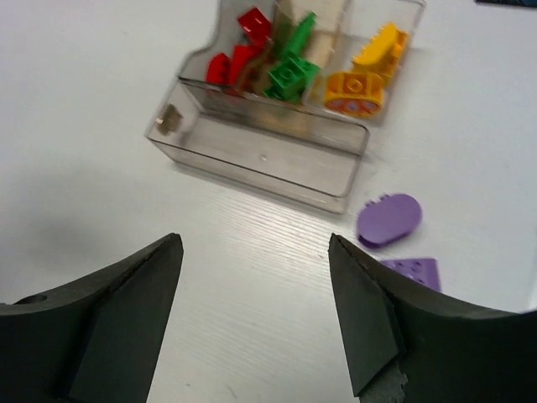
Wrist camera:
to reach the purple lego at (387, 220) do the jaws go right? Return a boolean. True
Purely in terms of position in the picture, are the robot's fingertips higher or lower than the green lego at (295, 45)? Lower.
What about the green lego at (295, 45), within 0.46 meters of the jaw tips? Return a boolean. True
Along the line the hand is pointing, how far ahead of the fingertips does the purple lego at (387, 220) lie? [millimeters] 107 millimeters.
